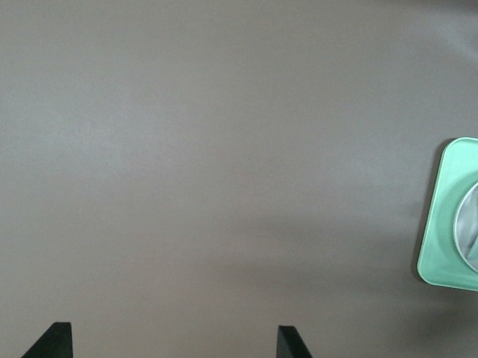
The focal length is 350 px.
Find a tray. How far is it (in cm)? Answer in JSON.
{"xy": [446, 210], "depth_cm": 61.3}
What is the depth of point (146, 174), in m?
0.622
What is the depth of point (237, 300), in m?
0.641
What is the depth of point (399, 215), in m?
0.622
